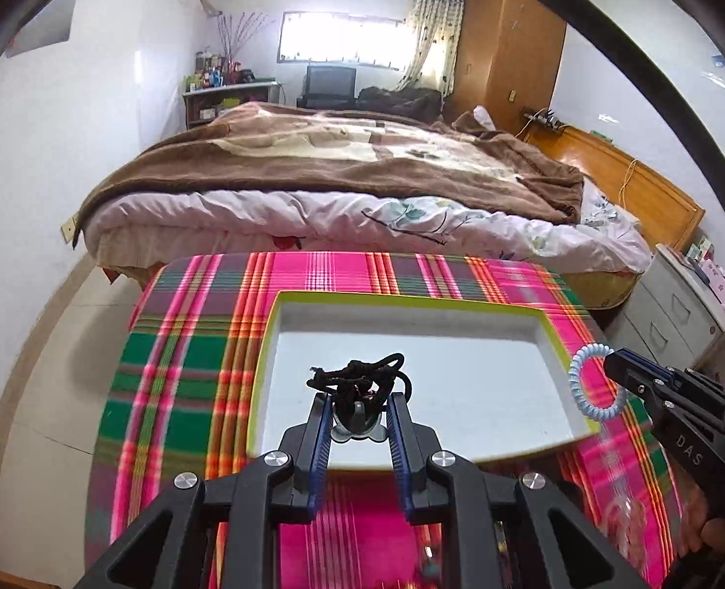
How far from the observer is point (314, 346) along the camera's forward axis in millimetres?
259

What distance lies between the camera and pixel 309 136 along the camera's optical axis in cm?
94.0

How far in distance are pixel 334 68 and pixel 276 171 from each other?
2157 millimetres

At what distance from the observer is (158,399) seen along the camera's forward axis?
0.637ft

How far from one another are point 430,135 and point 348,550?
1758 millimetres

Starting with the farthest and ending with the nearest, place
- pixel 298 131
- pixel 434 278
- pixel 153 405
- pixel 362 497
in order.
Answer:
pixel 298 131 > pixel 434 278 > pixel 153 405 > pixel 362 497

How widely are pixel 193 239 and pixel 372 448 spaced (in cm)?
58.2

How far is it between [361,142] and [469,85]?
5.209 feet

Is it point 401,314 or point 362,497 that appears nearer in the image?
point 362,497

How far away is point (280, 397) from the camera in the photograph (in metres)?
0.22

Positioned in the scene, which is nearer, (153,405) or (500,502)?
(500,502)

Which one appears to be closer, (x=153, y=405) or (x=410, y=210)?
(x=153, y=405)

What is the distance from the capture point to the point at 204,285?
30.2 cm

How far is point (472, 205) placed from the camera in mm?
735

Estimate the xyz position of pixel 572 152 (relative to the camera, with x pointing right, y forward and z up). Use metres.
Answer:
(1.321, 1.408, 0.941)

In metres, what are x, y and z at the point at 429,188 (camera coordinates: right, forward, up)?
(0.177, 0.751, 0.284)

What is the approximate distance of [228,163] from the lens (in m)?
0.69

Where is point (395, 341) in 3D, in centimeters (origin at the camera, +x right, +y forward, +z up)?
(3.0, 27.4, -4.3)

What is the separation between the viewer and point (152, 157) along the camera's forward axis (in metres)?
0.58

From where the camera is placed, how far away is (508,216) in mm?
736

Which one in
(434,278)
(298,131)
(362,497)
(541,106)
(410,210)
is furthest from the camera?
(541,106)

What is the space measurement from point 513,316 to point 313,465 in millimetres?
283

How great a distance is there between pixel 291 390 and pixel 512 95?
236.6cm
